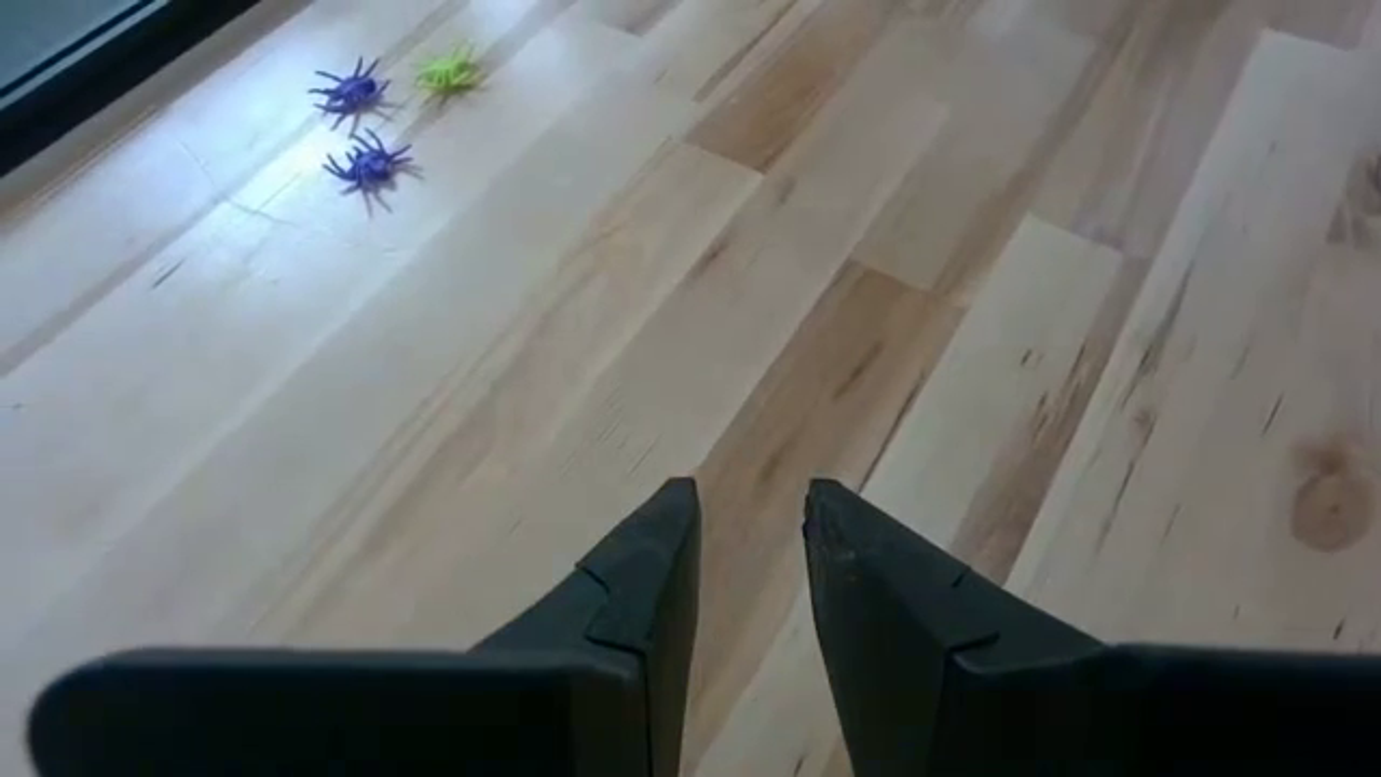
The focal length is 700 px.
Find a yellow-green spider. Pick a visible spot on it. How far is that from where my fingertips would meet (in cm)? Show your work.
Where the fingertips would meet: pixel (760, 516), depth ≈ 11.0 cm
Yellow-green spider: pixel (447, 76), depth ≈ 30.2 cm
Ahead = object depth − fingertip depth = 30.2 − 11.0 = 19.2 cm
Right of the fingertips ≈ -11.8 cm
Down from the fingertips ≈ -15.7 cm
Straight-line distance = √(ahead² + right² + down²) = √(19.2² + (-11.8)² + (-15.7)²) = 27.5 cm
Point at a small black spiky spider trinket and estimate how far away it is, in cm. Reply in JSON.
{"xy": [352, 96], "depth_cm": 30.0}
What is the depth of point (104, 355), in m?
0.242
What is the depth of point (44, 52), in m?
0.298
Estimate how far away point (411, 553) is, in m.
0.201
